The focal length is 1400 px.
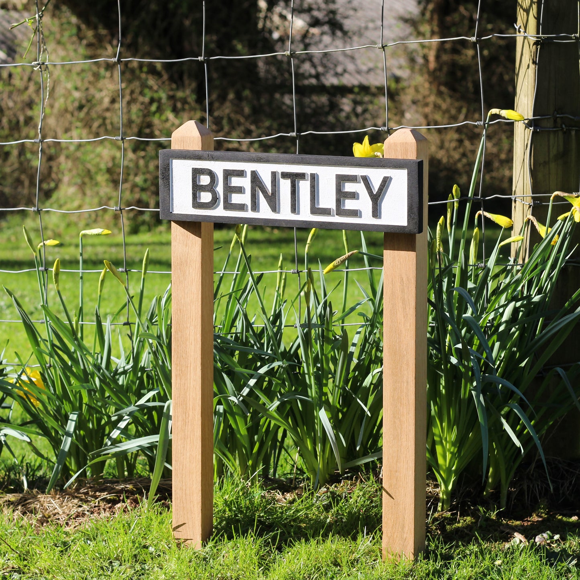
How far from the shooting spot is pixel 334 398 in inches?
157

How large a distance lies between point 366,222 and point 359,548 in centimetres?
93

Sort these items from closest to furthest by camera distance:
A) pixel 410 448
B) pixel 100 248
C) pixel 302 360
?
pixel 410 448
pixel 302 360
pixel 100 248

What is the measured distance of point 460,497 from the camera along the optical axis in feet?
13.8

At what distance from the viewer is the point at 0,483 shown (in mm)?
4629

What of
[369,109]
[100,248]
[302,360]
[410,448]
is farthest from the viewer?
[369,109]

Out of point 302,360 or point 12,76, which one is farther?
point 12,76

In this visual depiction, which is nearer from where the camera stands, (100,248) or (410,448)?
(410,448)

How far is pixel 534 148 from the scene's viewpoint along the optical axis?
4.39m

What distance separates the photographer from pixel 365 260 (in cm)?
436

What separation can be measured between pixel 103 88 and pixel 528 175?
14.0 metres

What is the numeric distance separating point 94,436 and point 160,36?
1387 centimetres

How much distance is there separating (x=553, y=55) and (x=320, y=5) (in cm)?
1555

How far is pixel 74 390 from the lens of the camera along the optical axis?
4285 mm

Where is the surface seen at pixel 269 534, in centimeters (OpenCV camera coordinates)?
(-6, 67, 386)

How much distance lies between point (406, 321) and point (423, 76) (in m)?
19.0

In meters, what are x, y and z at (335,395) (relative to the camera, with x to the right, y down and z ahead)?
(0.13, 0.30, 3.99)

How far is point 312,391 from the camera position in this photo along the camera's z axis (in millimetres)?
3916

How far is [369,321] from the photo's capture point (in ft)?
13.3

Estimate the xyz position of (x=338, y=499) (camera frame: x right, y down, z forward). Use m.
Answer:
(0.14, 0.62, 4.14)

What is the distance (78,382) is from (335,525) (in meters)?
0.93

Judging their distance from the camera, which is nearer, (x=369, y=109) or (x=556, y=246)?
(x=556, y=246)

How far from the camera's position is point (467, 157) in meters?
21.5
